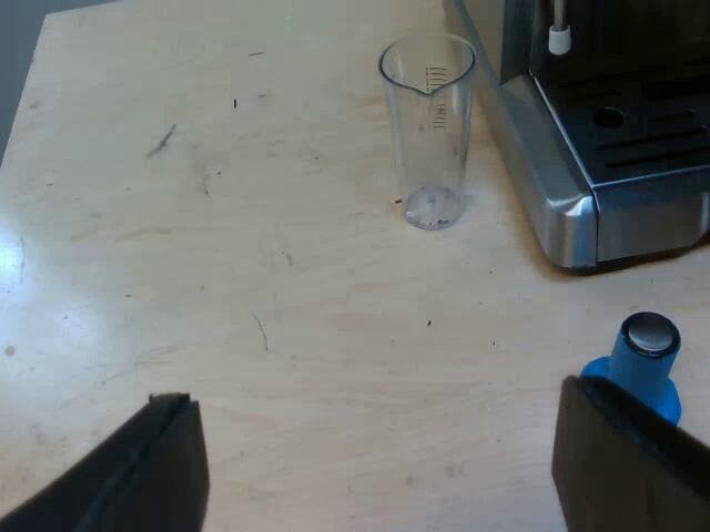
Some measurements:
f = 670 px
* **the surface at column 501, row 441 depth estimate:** 34.6 cm
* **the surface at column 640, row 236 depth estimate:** 38.0 cm
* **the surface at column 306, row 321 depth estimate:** 40.7 cm
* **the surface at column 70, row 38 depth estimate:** 64.9 cm
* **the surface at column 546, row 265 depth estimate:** 41.4 cm
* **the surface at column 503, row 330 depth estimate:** 38.8 cm
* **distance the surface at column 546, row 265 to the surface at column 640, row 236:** 5.7 cm
